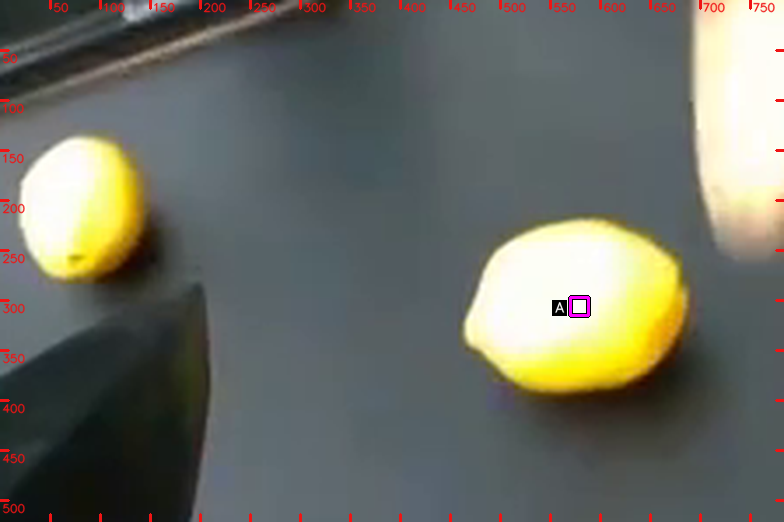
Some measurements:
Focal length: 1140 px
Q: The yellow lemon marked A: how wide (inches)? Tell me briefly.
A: Close to 2.7 in.
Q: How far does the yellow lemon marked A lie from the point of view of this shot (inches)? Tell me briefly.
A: Its depth is about 13.9 in.
